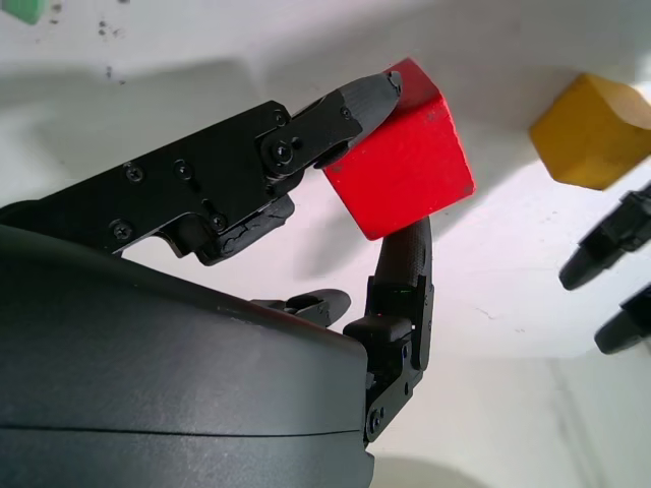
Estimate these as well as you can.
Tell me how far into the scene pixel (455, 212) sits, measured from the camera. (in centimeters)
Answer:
35.6 centimeters
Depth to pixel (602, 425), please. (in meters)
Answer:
1.129 meters
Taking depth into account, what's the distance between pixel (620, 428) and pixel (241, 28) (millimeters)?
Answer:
1426 millimeters
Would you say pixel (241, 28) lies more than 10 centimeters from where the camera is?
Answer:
yes
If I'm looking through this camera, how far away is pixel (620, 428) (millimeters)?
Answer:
1134 millimeters
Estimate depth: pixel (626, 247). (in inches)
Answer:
9.6 inches
